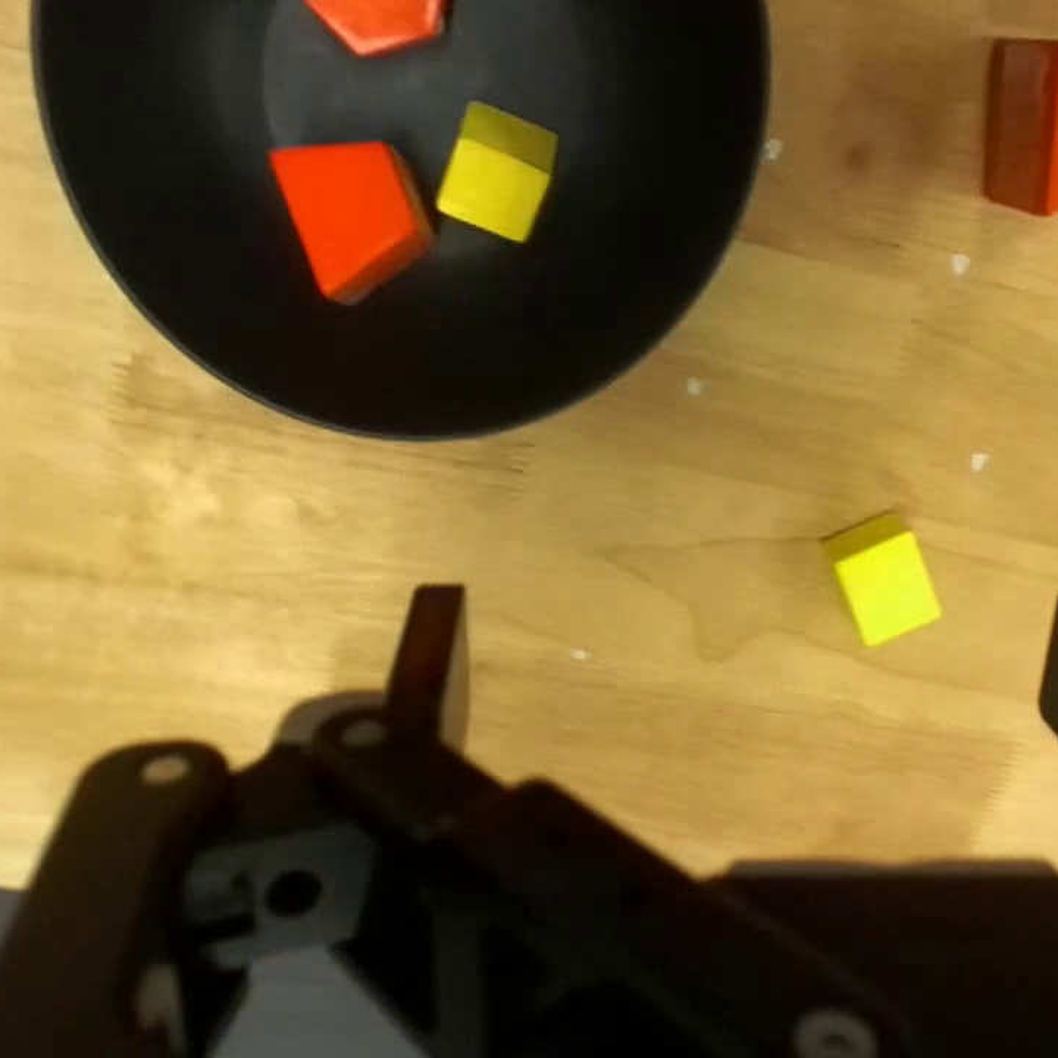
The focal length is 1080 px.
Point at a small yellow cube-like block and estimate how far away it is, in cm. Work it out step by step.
Pixel: (498, 169)
Opposite edges: (478, 227), (518, 118)
Span in pixels = √((518 − 478)² + (227 − 118)²) = 116 px
Real span ≈ 3.3 cm
Depth = focal length × real span / span in pixels = 1080 × 3.3 / 116 = 30.7 cm
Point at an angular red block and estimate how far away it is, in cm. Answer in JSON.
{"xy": [346, 221], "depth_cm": 28.7}
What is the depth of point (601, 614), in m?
0.390
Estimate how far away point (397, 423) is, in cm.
29.1
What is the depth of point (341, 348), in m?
0.308
